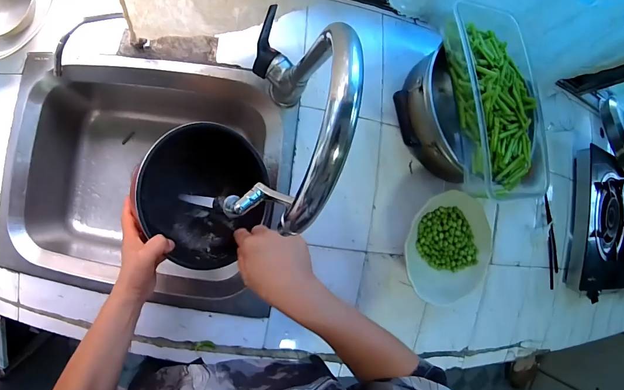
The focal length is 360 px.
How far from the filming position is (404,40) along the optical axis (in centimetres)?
67.1

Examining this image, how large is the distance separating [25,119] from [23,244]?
0.737 ft

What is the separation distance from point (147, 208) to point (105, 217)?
292 millimetres

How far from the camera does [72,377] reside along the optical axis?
30.9cm

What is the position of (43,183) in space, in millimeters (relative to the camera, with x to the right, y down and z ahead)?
(-496, -22, 537)

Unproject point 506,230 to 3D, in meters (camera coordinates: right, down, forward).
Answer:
(0.446, 0.077, 0.726)

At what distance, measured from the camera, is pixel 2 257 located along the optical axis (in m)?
0.45

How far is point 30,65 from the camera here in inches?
18.40

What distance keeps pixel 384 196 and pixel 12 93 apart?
0.70 m

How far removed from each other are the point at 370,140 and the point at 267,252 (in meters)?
0.32

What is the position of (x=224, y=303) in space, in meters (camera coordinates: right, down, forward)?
(-0.137, 0.179, 0.558)

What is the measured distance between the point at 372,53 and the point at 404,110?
7.60 inches

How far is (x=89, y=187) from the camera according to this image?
0.69 m

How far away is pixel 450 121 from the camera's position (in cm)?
65.9

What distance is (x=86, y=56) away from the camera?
494 millimetres

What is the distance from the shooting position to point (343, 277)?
621 millimetres

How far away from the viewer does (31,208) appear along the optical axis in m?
0.51

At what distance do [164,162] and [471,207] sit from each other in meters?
0.54
